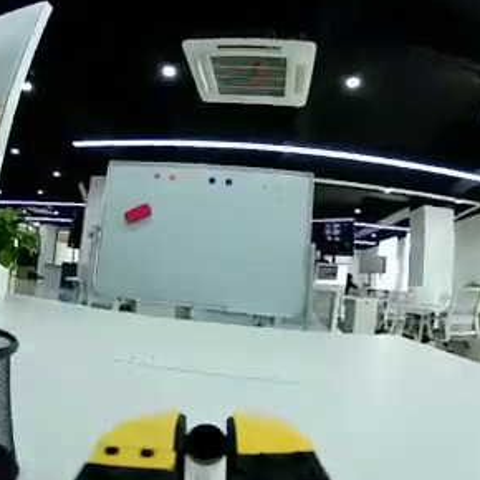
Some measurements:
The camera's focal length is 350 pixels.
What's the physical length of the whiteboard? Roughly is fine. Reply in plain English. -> The physical length of the whiteboard comes to roughly 0.9 meters.
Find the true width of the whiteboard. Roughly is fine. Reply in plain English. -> The true width of the whiteboard is 0.6 meters.
